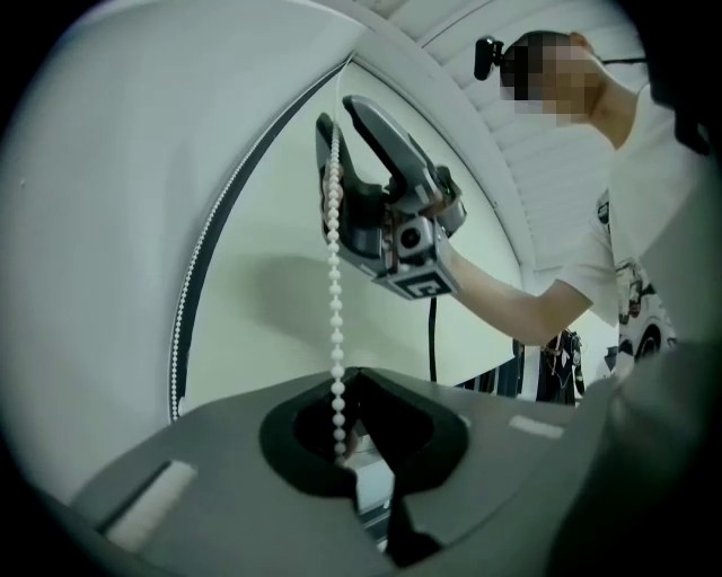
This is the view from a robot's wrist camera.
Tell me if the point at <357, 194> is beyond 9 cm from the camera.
yes

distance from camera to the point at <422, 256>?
Roughly 12.7 cm.

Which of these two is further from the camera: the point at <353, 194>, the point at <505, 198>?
The point at <505, 198> is deeper.

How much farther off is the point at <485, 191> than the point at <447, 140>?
Approximately 31.7 cm.

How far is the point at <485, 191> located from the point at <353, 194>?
That's roughly 166.1 cm.

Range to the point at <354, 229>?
Roughly 14.1 cm from the viewpoint.

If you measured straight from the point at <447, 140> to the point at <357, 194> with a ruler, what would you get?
I'd say 125.6 cm.

